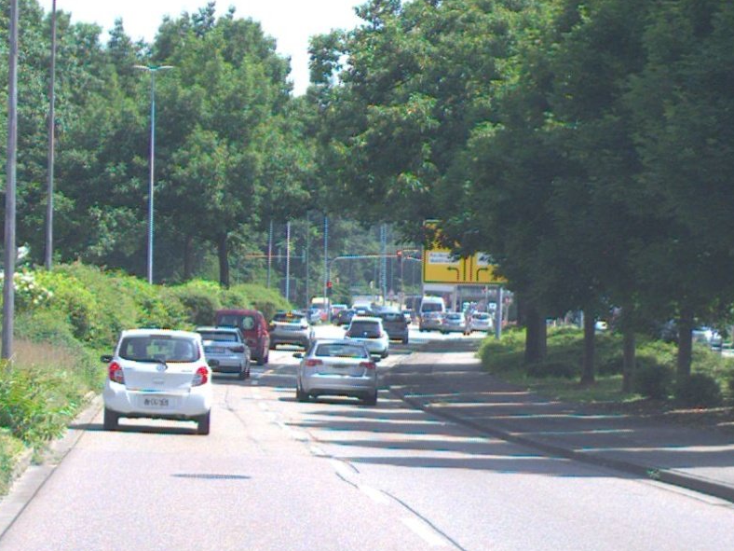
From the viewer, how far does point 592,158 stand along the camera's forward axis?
185 feet

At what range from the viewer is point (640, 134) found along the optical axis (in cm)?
4678

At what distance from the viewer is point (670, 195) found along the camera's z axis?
153 ft

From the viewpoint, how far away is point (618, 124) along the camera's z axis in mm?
47340

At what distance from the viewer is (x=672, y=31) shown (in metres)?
48.0

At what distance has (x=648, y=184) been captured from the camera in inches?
1830

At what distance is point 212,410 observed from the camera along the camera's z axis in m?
46.6

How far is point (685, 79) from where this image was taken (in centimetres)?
4013

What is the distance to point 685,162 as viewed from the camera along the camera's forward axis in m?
40.0
